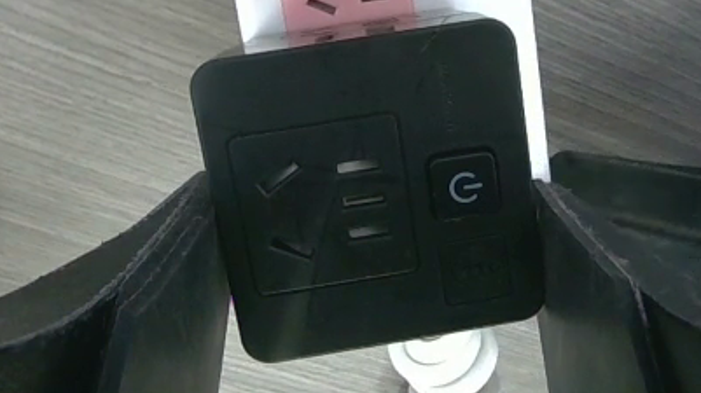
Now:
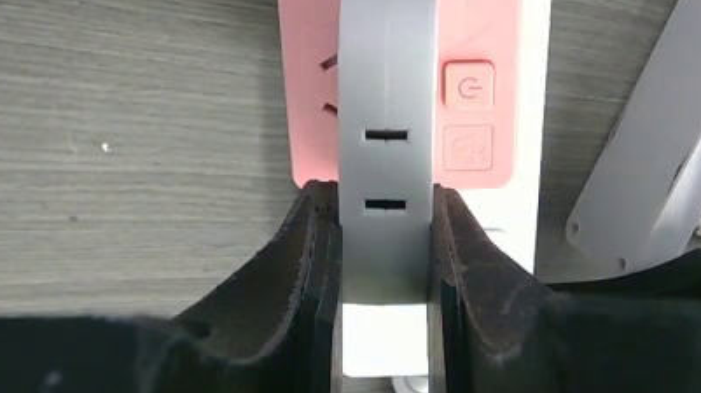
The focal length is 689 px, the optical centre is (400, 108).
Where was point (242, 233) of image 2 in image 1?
hidden
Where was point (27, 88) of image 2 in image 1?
hidden
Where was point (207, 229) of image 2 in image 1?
hidden
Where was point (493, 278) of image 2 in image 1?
on the gripper
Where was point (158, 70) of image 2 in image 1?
hidden
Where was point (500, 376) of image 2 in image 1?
on the gripper
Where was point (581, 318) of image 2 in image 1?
on the gripper
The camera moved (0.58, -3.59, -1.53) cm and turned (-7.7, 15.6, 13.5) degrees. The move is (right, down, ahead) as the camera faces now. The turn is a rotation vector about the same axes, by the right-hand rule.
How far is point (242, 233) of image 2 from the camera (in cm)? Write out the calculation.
Match in image 1: hidden, so can't triangulate
Estimated depth ≈ 27.8 cm
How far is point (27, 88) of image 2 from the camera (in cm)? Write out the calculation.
Match in image 1: hidden, so can't triangulate
Estimated depth ≈ 22.2 cm
